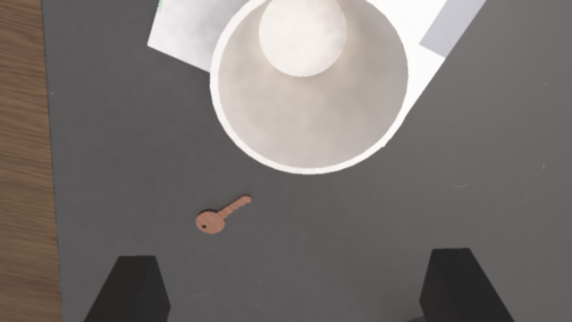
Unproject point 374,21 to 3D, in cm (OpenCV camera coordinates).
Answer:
(3.8, -6.0, 16.6)

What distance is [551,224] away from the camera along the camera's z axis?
329mm

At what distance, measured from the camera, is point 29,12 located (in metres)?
1.117

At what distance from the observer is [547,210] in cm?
32.1

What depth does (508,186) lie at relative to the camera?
0.307 m

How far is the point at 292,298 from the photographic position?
377 millimetres

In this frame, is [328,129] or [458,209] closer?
[328,129]

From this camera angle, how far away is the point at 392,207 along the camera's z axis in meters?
0.317

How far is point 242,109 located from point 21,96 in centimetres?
137.8

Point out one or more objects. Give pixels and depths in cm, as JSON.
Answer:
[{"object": "cup", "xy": [313, 81], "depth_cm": 23.5}, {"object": "key", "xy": [218, 217], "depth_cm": 31.7}]

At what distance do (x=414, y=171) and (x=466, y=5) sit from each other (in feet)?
0.404

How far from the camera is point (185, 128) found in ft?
0.906

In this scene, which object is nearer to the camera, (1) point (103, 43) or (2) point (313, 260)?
(1) point (103, 43)

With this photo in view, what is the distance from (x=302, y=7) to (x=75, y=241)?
0.273m

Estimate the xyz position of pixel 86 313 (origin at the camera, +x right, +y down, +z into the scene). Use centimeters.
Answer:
(-20.0, 15.3, 38.7)

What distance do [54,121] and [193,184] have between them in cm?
10.6

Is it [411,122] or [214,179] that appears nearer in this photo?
[411,122]

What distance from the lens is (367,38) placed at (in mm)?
192
